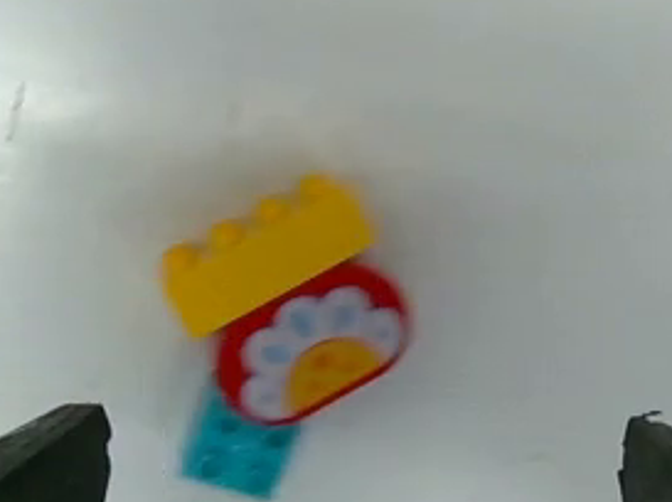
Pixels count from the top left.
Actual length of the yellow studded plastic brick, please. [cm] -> About 6.2 cm
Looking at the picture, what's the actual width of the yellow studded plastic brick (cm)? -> About 2.6 cm
